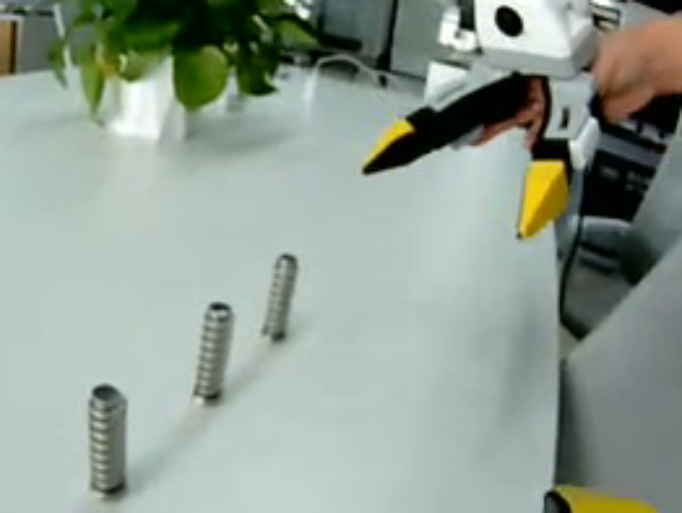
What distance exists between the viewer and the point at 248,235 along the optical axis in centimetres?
51.0

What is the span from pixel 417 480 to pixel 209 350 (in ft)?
0.431

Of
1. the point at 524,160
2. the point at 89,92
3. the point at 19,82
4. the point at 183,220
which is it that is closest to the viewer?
the point at 183,220

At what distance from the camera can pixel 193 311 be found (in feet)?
1.224

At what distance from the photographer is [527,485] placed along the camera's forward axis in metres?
0.288

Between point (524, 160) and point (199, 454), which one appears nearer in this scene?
point (199, 454)

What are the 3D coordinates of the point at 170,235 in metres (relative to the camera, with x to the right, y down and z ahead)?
(-0.150, -0.019, 0.473)

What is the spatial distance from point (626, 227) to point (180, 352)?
1.649 metres

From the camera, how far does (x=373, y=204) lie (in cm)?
67.6

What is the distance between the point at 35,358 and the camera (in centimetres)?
28.4

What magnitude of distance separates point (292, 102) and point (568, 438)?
1037mm

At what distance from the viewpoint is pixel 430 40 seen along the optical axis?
5567mm

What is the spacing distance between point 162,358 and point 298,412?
0.089m

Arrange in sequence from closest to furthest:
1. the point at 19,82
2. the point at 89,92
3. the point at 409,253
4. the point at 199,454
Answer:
1. the point at 199,454
2. the point at 409,253
3. the point at 89,92
4. the point at 19,82

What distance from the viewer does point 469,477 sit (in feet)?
0.940

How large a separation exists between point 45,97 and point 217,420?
2.944 ft

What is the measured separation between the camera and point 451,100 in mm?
363

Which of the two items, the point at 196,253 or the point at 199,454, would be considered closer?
the point at 199,454

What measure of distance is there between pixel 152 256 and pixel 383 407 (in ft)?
0.744

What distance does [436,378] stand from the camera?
36.8 centimetres

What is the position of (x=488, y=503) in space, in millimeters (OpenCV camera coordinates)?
(85, 130, 271)

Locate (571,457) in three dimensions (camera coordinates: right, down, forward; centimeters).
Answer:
(16.4, 13.3, 34.0)
